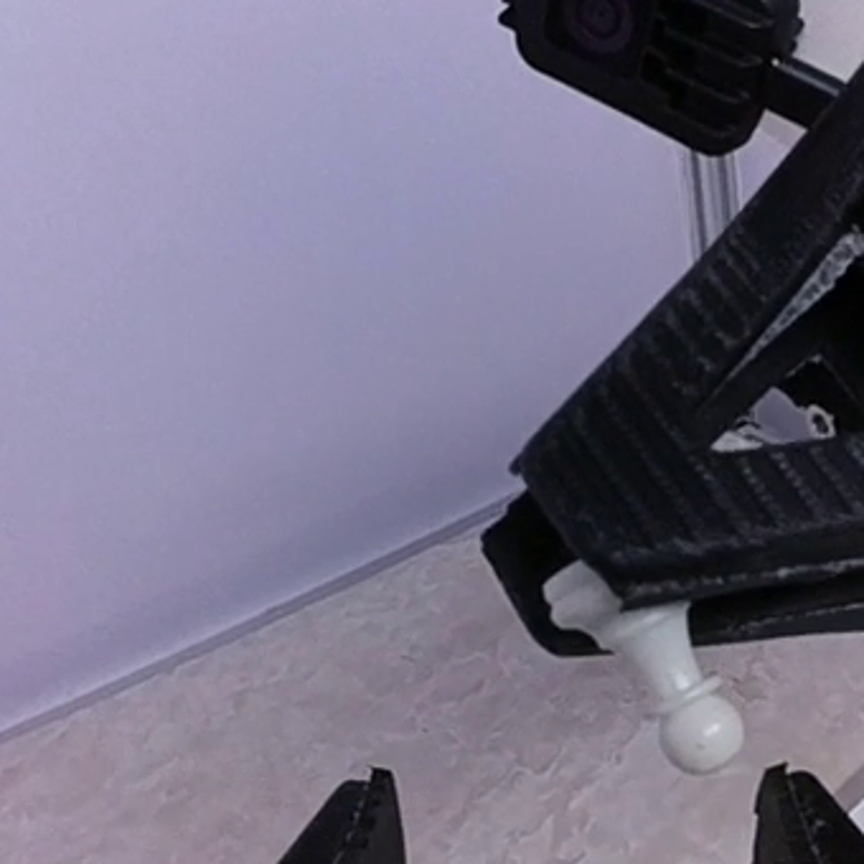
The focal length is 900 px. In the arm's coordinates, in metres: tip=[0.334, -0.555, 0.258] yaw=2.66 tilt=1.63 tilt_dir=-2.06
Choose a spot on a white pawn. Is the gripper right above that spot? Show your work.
White pawn: at (700, 725)
Spot straight below the gripper: (576, 817)
Offset right in the image ≈ 0.015 m
Offset up in the image ≈ -0.005 m (as if seen from straight overhead; perspective puts the point's pixel above the landing spot)
Image right, in the arm's axes = (cos(yaw), sin(yaw)) = (cos(2.66), sin(2.66)) = (-0.886, 0.463)
Image up, in the arm's axes = (-sin(yaw), cos(yaw)) = (-0.463, -0.886)
Move = offset right × image right + offset up × image up = 0.015 × (-0.886, 0.463) + (-0.005) × (-0.463, -0.886) = (-0.011, 0.011) m
New position = tip + move = (0.334, -0.555) + (-0.011, 0.011) = (0.323, -0.544) m
Distance to move = √((-0.011)² + 0.011²) = 0.016 m
Lined up (within 0.02 m)? 0.016 < 0.02, so yes
